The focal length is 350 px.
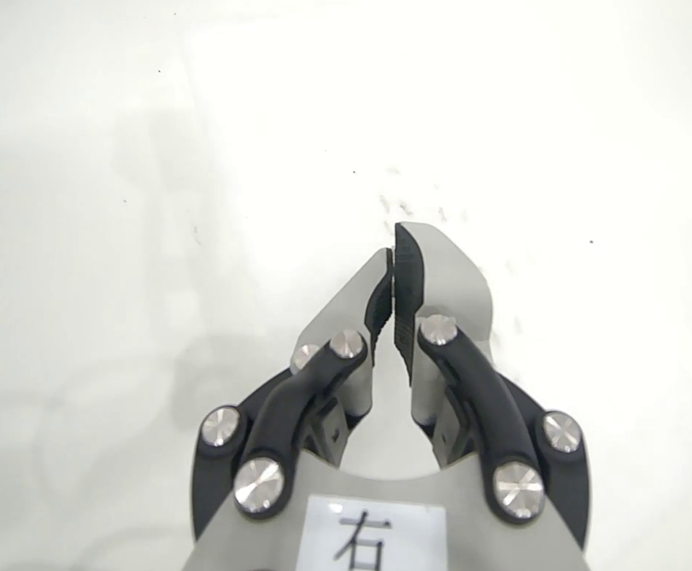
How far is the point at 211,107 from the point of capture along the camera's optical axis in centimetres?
17.9

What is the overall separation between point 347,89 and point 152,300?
0.478 feet

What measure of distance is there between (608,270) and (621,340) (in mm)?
38

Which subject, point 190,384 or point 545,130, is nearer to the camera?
point 190,384

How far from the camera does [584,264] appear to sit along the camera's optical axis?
0.179m

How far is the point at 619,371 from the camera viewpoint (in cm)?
17.2

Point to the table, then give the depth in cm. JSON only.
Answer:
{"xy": [564, 97], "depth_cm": 19.2}

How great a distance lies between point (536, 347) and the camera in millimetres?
171

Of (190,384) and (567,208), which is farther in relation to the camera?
(567,208)

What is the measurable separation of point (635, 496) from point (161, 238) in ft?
0.868

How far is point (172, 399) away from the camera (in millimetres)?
161

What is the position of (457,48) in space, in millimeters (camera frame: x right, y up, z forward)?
(69, 144, 191)

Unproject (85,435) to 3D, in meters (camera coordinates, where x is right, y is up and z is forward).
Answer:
(-0.110, -0.064, 0.158)

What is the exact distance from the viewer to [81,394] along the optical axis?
16.0 centimetres

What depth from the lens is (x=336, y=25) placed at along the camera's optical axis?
0.189m

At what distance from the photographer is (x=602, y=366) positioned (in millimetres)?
172

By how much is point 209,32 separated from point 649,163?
0.276 metres
